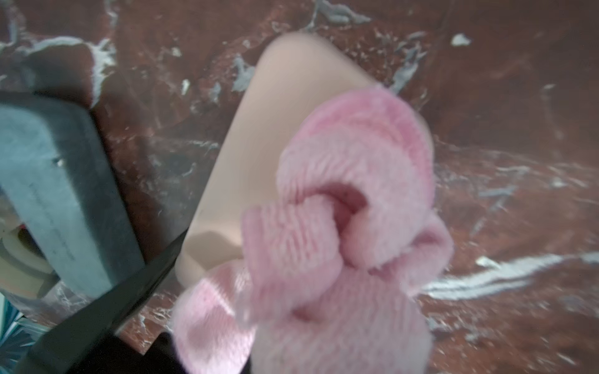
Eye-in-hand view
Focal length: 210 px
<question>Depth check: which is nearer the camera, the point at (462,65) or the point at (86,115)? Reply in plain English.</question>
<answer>The point at (462,65) sits closer.</answer>
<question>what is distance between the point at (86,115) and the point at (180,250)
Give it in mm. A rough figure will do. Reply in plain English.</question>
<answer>102 millimeters</answer>
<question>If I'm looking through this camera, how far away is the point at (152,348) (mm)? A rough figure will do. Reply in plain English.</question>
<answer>It's about 114 millimeters away.</answer>
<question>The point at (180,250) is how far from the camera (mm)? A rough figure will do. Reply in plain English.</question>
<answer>Estimated at 127 millimeters.</answer>
